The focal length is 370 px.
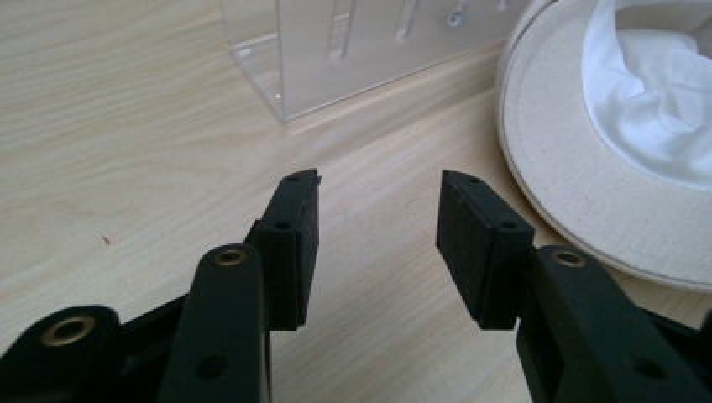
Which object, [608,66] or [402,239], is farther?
[608,66]

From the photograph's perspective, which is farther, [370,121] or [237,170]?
[370,121]

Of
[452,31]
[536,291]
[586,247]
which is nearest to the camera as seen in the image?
[536,291]

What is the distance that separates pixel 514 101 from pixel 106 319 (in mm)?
174

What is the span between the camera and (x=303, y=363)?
4.98 inches

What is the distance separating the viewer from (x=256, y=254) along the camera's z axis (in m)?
0.073

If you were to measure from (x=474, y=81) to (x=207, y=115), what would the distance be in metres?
0.153

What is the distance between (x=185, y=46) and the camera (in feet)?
0.668

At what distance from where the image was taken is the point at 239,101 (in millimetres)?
187

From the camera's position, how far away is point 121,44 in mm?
198

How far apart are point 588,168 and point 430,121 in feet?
0.258

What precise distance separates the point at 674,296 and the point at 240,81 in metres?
0.232

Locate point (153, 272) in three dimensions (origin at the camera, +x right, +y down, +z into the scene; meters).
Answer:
(-0.076, 0.027, 0.136)

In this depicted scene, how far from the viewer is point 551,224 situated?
0.528 feet

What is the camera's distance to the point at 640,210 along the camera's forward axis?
161 millimetres

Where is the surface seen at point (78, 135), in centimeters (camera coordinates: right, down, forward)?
(-12.6, -3.0, 16.4)

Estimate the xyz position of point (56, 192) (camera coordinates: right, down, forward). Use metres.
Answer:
(-0.123, -0.004, 0.148)

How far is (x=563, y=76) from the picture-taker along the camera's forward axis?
18.4 cm

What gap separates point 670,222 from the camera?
0.517 ft

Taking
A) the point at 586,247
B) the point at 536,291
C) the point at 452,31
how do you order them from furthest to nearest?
the point at 452,31 → the point at 586,247 → the point at 536,291

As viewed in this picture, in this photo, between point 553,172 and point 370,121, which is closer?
point 553,172

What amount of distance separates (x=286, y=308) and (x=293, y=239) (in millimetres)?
17

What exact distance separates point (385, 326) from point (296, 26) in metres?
0.120
